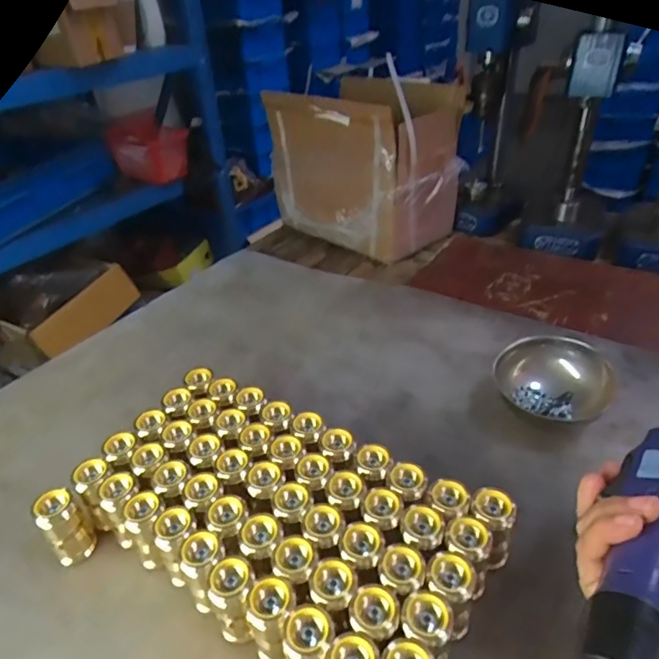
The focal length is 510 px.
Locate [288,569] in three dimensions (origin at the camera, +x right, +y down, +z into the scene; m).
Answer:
(-0.028, 0.163, 0.347)

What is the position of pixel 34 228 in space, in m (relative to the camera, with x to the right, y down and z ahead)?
(-0.616, -0.211, 1.066)

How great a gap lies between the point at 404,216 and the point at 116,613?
632 millimetres

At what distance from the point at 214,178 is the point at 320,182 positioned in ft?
2.32

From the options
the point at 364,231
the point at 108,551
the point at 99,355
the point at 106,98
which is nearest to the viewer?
the point at 108,551

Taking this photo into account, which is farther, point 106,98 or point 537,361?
point 106,98

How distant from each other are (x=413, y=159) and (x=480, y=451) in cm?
46.1

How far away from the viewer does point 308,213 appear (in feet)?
2.98

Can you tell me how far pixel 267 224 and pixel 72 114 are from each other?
25.35 inches

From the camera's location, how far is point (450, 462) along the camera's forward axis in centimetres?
47.2

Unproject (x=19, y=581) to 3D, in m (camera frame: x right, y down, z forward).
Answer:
(-0.249, 0.202, 0.410)

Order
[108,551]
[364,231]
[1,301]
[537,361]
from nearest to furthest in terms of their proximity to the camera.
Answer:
1. [108,551]
2. [537,361]
3. [364,231]
4. [1,301]

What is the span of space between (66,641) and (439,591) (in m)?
0.27

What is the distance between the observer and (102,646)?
0.36 m

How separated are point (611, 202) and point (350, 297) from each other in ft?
5.77

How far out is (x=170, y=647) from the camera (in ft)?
1.19

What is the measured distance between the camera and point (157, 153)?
4.199 ft

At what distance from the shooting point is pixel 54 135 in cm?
129.5

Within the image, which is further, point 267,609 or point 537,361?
point 537,361

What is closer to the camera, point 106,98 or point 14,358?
point 14,358

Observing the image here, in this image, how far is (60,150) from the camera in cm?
129.5

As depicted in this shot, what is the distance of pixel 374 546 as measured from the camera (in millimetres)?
360

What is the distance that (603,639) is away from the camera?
21.1cm
